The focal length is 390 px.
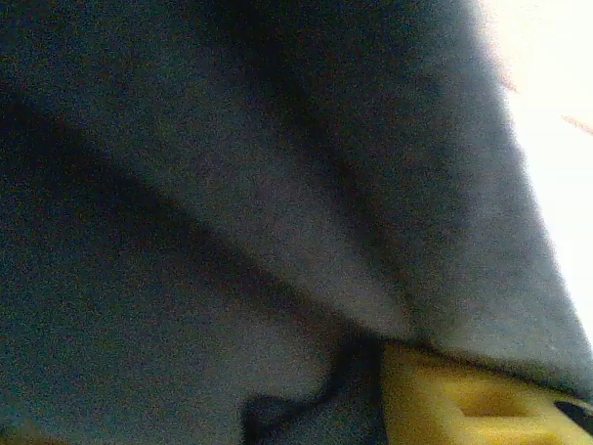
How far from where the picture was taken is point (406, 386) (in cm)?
7.3

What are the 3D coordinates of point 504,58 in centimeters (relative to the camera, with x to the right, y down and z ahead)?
(24.4, -19.2, 45.1)

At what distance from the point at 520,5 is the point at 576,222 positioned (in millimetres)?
246

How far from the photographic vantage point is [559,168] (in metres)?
0.38

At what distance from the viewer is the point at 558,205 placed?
1.138ft

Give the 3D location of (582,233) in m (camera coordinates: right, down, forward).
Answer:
(0.246, 0.009, 0.332)

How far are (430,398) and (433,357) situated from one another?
0.63 inches

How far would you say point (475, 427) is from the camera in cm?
5.8

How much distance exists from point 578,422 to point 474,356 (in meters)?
0.02

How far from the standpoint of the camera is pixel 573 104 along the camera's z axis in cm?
43.1

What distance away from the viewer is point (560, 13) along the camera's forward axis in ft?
1.30

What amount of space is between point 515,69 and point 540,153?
0.12 metres

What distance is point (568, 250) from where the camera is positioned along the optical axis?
0.32 metres

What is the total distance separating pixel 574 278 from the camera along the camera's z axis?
29.8 centimetres

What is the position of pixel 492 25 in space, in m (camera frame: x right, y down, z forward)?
(0.225, -0.225, 0.440)

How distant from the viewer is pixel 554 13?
15.77 inches
